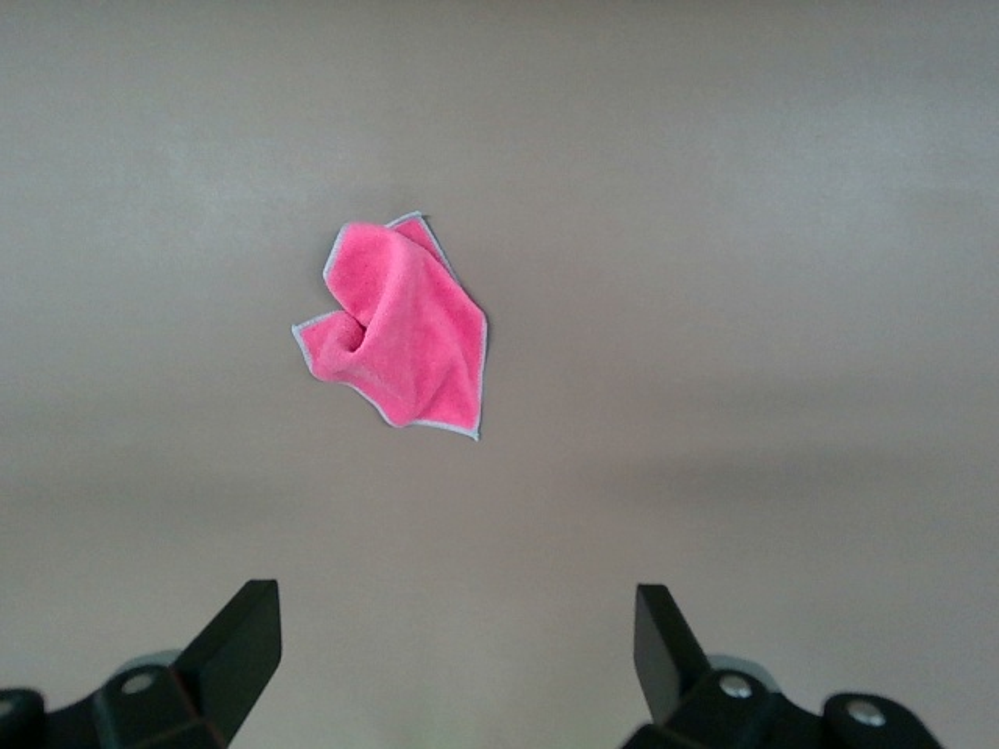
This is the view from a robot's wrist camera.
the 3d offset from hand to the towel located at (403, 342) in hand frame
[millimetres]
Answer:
75 mm left; 46 mm up; 388 mm forward
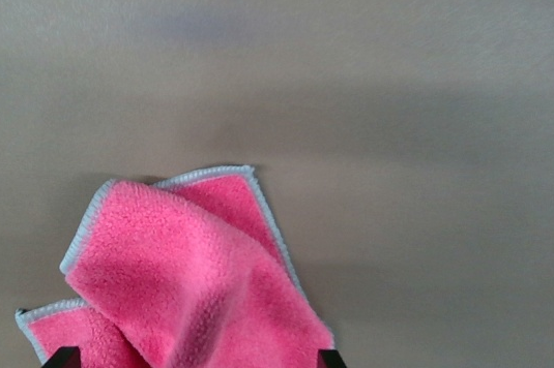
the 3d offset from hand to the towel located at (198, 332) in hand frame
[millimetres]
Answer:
3 mm left; 5 mm up; 14 mm forward
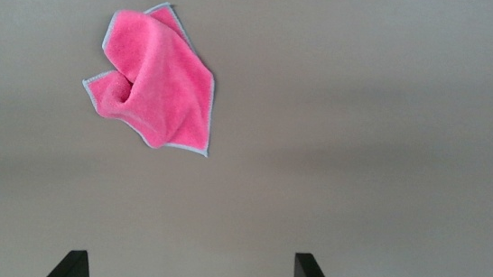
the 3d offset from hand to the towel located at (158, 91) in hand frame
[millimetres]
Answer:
65 mm left; 79 mm up; 310 mm forward
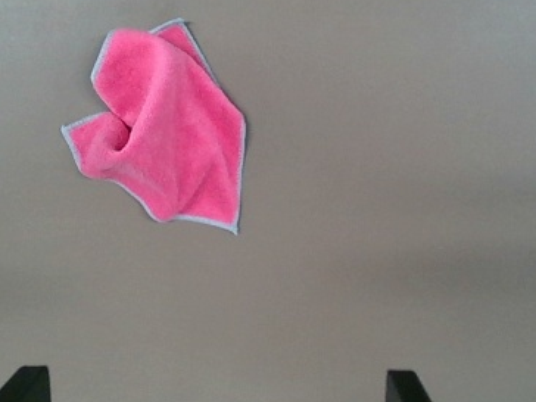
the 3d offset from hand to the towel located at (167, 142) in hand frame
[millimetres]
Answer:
75 mm left; 46 mm up; 389 mm forward
